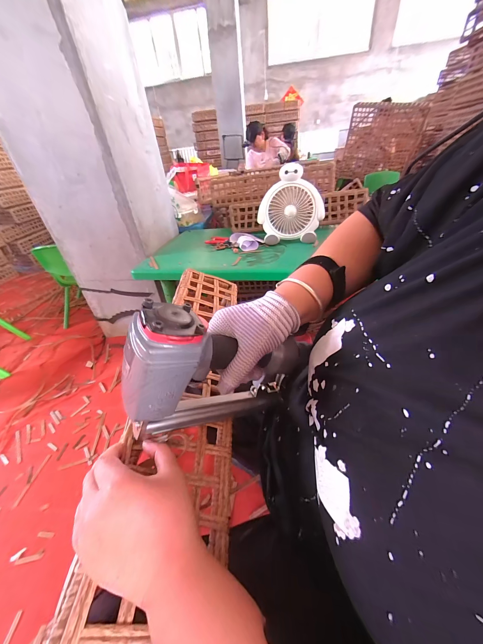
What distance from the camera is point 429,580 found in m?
0.120

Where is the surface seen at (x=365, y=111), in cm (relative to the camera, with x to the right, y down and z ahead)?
(93.0, -157.2, 179.9)

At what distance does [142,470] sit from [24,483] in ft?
3.294

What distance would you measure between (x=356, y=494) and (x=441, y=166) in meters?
0.290

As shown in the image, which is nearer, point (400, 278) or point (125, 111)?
point (400, 278)

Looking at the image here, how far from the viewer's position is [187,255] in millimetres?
1022

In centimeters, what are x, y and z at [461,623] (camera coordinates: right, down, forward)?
(10.0, 13.7, 10.9)

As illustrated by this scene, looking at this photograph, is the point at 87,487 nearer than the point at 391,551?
No

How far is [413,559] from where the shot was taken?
0.422 feet

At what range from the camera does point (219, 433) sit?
1.070ft

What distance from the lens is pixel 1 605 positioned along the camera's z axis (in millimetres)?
637

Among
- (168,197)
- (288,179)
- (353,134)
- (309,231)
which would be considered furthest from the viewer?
(353,134)

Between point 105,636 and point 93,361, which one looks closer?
point 105,636

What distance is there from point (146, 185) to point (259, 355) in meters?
1.115

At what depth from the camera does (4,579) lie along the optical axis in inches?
26.53

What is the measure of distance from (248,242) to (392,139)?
1988 mm

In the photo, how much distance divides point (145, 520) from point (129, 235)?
3.513ft

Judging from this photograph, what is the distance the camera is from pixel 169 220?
130.0 centimetres

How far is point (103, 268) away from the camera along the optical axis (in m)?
1.176

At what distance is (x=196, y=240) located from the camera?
1197 mm

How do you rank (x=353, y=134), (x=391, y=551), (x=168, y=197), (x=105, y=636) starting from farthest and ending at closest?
(x=353, y=134) > (x=168, y=197) > (x=105, y=636) > (x=391, y=551)

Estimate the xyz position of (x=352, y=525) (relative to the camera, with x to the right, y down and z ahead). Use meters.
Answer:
(0.074, 0.137, 0.161)

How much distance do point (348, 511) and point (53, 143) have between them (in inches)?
51.40
